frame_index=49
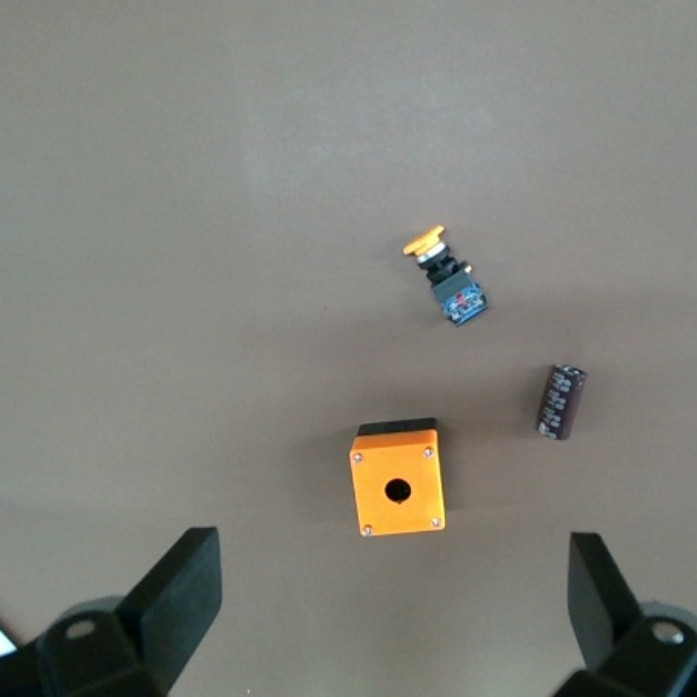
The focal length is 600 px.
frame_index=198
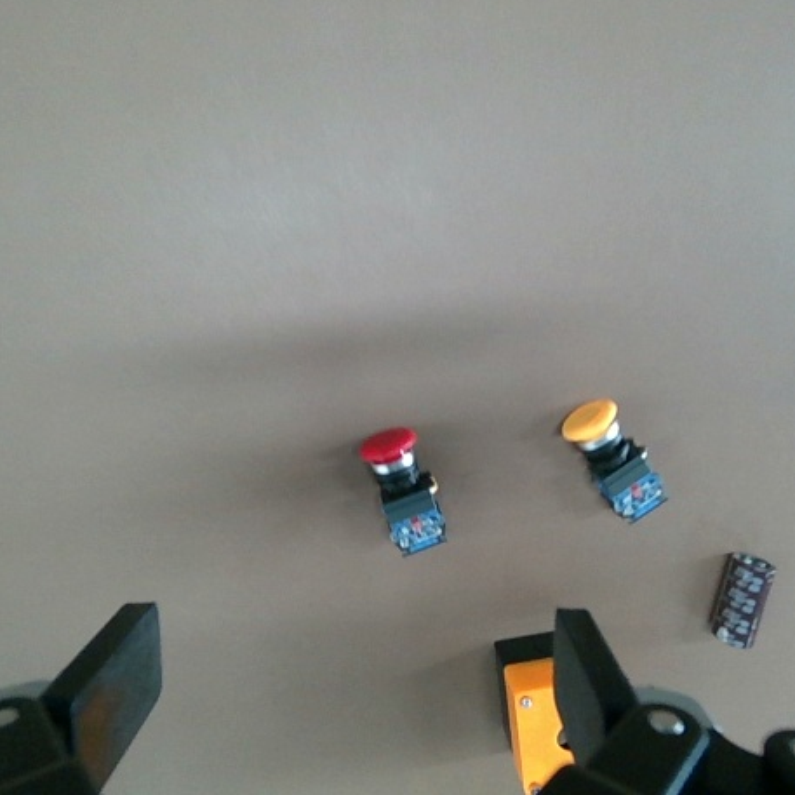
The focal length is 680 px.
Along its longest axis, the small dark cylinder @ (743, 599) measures 6.6 centimeters.
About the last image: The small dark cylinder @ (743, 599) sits 47.5 centimeters from the camera.
